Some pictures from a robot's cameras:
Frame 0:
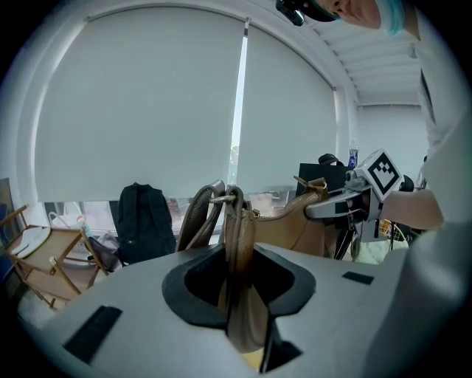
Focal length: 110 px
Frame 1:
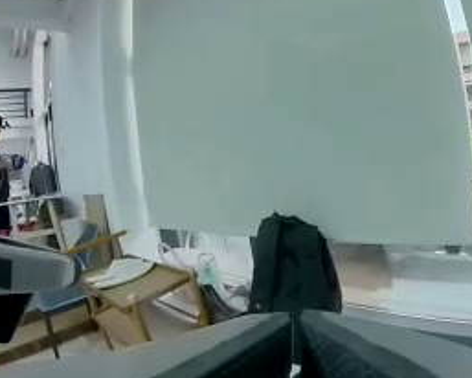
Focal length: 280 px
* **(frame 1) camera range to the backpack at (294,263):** 35.5 inches
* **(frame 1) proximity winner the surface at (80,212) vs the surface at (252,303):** The surface at (252,303)
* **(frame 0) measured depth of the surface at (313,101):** 40.4 inches
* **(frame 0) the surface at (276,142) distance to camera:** 35.2 inches
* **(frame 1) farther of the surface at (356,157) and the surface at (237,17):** The surface at (237,17)
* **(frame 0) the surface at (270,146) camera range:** 34.3 inches
